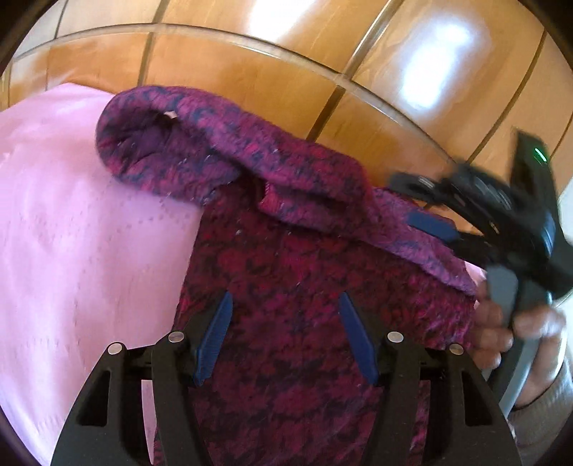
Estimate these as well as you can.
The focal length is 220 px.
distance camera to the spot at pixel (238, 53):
11.5 in
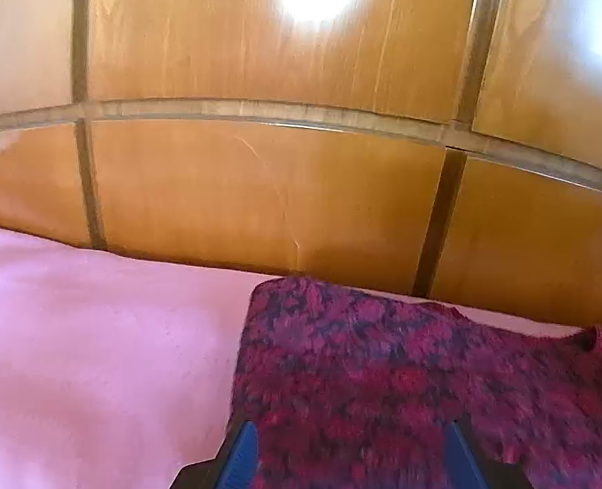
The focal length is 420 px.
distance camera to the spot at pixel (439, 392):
7.9 in
